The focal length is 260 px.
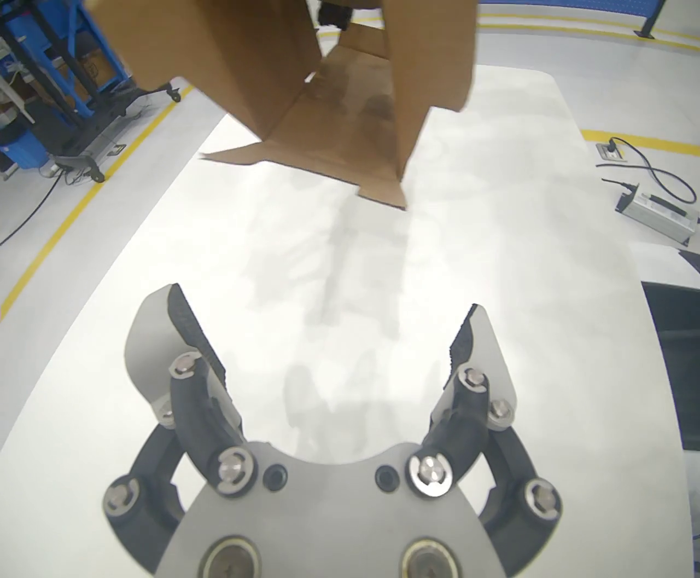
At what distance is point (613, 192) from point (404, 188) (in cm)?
132.0

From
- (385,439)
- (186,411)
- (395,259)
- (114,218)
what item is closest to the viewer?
(186,411)

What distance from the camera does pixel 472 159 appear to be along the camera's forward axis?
35.4 centimetres

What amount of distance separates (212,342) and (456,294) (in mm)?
245

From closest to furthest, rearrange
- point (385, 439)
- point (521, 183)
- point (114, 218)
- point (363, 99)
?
point (363, 99), point (385, 439), point (521, 183), point (114, 218)

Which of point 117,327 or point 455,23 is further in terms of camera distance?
point 117,327

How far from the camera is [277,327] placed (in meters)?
0.257

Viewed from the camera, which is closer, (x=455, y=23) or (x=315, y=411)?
(x=455, y=23)

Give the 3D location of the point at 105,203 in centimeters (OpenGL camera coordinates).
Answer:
(-134.7, 52.8, -146.8)

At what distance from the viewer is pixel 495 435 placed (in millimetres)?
74

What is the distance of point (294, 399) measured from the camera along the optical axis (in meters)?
0.221

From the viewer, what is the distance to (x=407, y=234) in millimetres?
299

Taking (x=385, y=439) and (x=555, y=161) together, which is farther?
(x=555, y=161)

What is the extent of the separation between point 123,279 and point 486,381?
38.3 centimetres

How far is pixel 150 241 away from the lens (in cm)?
33.4

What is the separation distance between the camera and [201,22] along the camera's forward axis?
0.325 feet

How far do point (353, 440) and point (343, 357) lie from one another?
67 millimetres

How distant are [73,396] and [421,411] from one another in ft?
1.090

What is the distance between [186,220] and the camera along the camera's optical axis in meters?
0.347

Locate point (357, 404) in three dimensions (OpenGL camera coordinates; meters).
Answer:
(0.019, -0.091, -0.214)

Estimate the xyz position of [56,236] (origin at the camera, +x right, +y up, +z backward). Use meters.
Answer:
(-1.613, 0.329, -1.404)

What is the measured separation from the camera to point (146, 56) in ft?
0.323

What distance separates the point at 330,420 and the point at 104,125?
2.633m
